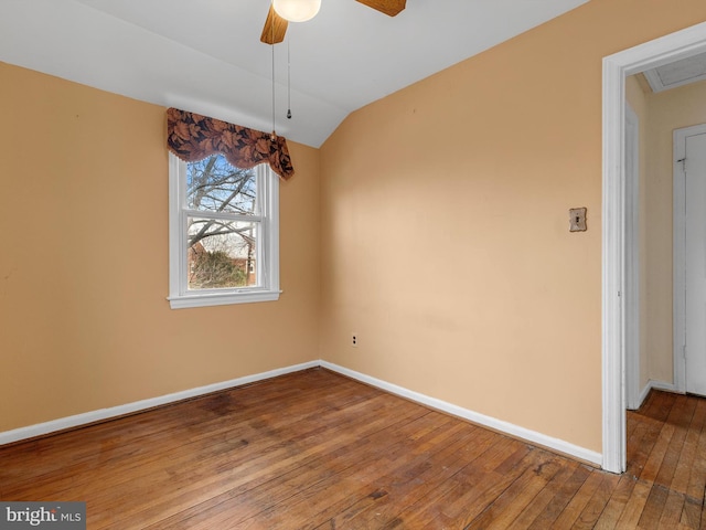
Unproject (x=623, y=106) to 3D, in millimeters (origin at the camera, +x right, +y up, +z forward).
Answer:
(1523, 890, 2020)

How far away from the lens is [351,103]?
3.45 metres

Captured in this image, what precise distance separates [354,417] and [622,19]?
3.00m

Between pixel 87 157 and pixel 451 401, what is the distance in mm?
3262

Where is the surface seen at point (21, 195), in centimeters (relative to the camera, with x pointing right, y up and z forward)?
(-218, 45, 236)

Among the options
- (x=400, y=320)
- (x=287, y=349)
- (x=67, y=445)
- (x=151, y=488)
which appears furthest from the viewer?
(x=287, y=349)

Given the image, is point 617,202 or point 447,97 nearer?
point 617,202

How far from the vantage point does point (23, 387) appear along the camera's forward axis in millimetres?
2391

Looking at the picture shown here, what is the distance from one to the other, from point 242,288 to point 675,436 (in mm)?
3505

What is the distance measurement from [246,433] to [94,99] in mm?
2639

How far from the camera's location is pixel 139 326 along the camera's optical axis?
2.86 meters

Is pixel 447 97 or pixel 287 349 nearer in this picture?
pixel 447 97

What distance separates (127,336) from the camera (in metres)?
2.80

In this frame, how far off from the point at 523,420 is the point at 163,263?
295cm

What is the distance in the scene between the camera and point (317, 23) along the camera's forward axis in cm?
235

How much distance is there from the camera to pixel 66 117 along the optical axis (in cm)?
252

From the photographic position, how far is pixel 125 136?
277cm

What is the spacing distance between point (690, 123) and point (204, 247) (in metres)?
4.27

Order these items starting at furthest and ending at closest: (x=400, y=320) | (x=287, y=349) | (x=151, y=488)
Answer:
(x=287, y=349)
(x=400, y=320)
(x=151, y=488)

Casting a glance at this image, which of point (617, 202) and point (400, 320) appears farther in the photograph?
point (400, 320)

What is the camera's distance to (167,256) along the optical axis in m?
2.98

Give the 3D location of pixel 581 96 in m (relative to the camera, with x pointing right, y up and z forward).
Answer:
(1.34, 0.99, 2.11)

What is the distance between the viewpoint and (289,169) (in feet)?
12.0
